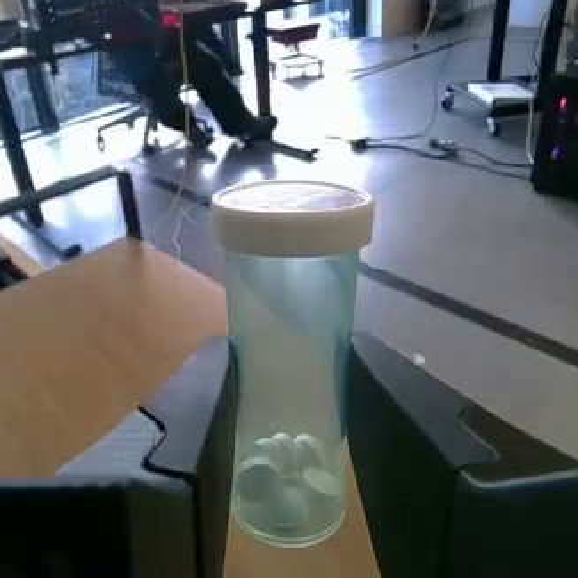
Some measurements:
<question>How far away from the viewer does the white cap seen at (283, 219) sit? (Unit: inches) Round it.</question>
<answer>Roughly 3 inches from the viewpoint.</answer>
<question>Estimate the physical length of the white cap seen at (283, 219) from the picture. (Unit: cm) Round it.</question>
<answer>around 2 centimeters</answer>
